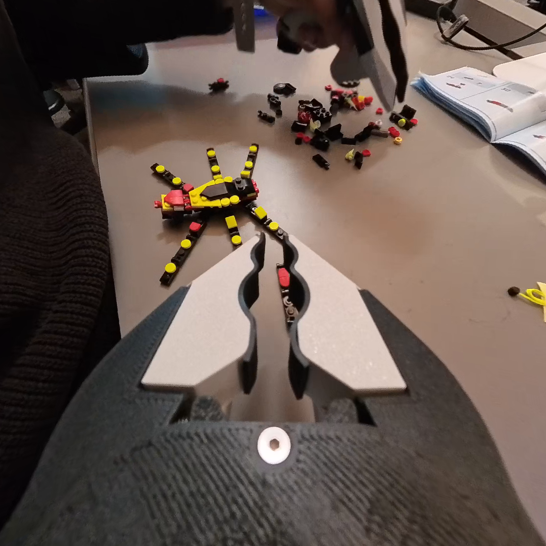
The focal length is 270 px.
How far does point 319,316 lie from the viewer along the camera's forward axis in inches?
3.30

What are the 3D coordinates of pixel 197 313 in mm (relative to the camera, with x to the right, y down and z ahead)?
(-24, 12, 84)

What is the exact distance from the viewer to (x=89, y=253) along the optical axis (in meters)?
0.192

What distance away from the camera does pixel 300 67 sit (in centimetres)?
36.4

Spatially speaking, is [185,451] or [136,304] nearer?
[185,451]

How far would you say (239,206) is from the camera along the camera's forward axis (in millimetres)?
243

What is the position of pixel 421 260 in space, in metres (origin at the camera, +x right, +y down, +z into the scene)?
(0.125, -0.011, 0.223)

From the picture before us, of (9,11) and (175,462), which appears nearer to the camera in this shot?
(175,462)

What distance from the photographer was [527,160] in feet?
0.914

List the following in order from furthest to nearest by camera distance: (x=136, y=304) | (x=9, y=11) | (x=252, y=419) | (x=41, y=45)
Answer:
(x=41, y=45), (x=9, y=11), (x=136, y=304), (x=252, y=419)

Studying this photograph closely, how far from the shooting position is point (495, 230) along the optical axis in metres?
0.237

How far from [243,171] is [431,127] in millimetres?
231

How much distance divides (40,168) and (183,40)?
349 mm

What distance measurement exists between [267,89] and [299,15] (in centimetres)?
9.5

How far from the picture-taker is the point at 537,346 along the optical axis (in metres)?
0.191

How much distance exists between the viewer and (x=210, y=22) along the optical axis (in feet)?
0.899

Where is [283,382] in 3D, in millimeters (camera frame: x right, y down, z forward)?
(7, 72, 181)

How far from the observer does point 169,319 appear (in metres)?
0.083

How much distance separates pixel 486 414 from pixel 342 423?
6.91 inches

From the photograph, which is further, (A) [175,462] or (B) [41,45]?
(B) [41,45]

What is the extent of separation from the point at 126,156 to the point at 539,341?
0.396 meters

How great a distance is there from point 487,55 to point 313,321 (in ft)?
1.801

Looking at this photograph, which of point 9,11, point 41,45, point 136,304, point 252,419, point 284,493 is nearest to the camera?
point 284,493
